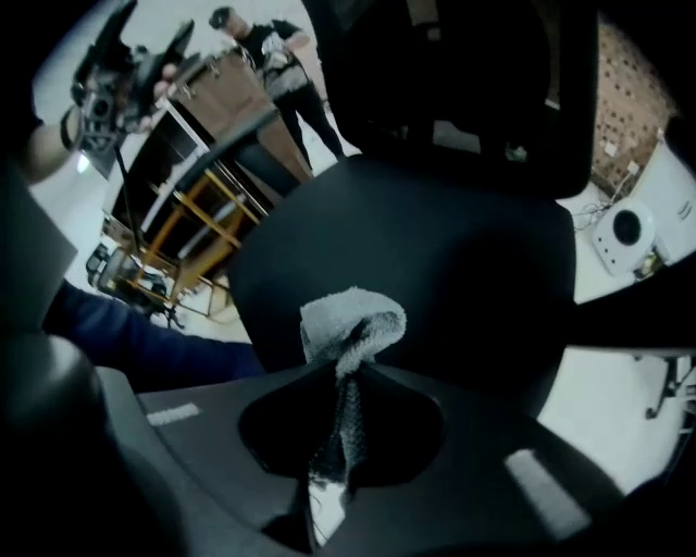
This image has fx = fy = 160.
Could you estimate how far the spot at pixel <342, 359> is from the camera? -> 0.099 metres
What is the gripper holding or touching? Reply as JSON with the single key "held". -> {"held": "grey cloth"}
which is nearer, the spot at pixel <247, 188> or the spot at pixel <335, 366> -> The spot at pixel <335, 366>
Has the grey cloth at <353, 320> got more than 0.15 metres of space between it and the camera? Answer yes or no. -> No
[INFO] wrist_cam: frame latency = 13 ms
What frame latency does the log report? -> 13 ms
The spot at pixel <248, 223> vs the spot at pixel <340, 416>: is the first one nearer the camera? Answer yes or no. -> No
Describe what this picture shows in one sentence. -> A wide-angle, tilted view from a gripper shows a grey cloth at its tip over a black chair seat, with a person in dark clothes standing in the background and a hand holding a black device at the upper left.
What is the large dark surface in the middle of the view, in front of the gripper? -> The seat of a black chair
